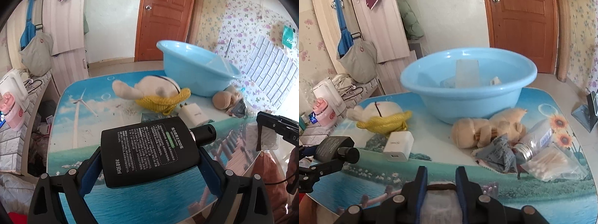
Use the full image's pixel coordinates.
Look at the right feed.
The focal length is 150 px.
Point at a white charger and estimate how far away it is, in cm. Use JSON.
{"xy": [398, 146], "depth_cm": 22.0}
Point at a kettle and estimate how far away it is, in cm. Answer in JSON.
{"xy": [327, 96], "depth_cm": 58.4}
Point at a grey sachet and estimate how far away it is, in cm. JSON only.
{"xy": [499, 157], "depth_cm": 17.0}
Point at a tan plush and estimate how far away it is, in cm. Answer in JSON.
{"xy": [487, 128], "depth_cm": 19.1}
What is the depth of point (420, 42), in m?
1.291
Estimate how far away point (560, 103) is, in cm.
105.1
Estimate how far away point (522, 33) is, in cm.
120.1
